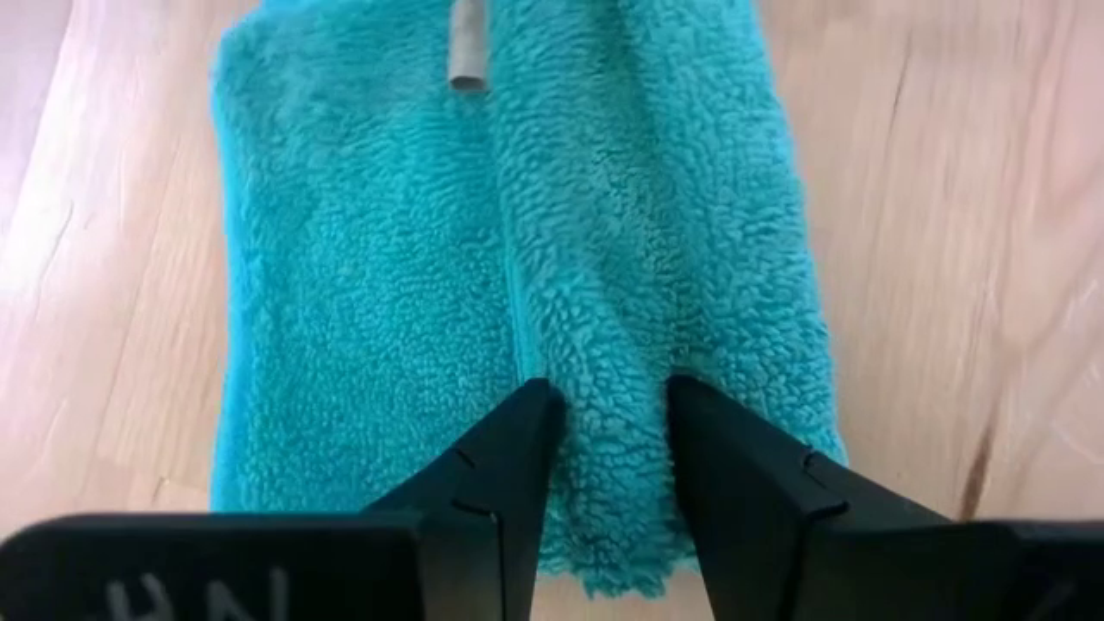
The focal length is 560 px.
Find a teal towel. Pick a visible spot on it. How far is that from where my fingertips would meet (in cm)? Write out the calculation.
Where the fingertips would meet: at (608, 415), depth ≈ 11.0 cm
Teal towel: at (608, 366), depth ≈ 9.7 cm
Ahead = object depth − fingertip depth = 9.7 − 11.0 = -1.3 cm
Right of the fingertips ≈ -0.1 cm
Down from the fingertips ≈ -1.1 cm
Total distance = √(ahead² + right² + down²) = √((-1.3)² + (-0.1)² + (-1.1)²) = 1.7 cm
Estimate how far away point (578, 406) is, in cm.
9.8
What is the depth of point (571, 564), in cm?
10.0
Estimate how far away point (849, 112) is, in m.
0.102
